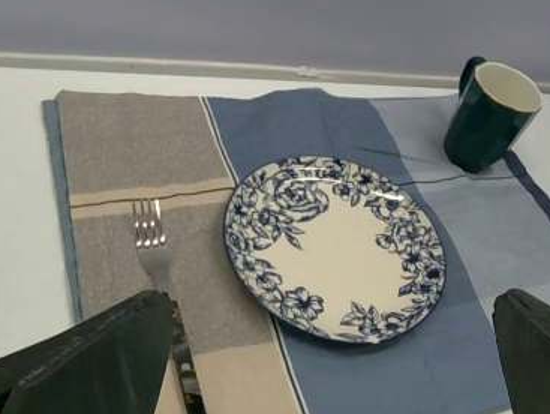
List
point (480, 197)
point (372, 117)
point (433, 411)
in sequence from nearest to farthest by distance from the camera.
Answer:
point (433, 411), point (480, 197), point (372, 117)

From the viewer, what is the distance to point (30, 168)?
1.800 feet

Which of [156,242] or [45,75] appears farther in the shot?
[45,75]

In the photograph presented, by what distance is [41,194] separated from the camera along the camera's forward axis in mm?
533

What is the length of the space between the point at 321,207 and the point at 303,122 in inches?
4.66

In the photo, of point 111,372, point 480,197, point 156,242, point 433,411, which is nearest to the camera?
point 111,372

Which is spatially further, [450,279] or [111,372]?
[450,279]

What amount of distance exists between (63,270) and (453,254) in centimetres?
36.1

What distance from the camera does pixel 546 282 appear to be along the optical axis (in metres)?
0.587

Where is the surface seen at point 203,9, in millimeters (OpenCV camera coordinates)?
(-76, -214, 665)

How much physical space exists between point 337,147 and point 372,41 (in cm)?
18.3

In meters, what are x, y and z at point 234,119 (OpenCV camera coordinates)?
(-0.041, -0.093, 0.643)

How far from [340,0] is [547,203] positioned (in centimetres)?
34.4

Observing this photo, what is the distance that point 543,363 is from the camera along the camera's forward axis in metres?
0.107

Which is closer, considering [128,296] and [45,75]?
[128,296]

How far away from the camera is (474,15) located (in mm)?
744

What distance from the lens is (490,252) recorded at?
597 mm

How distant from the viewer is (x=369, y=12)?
27.98 inches

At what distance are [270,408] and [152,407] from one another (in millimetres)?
324

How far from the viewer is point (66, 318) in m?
0.463

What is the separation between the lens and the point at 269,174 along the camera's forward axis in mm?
586

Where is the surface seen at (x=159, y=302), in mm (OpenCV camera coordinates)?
(-27, 23, 146)

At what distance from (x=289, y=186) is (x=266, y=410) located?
22.9cm
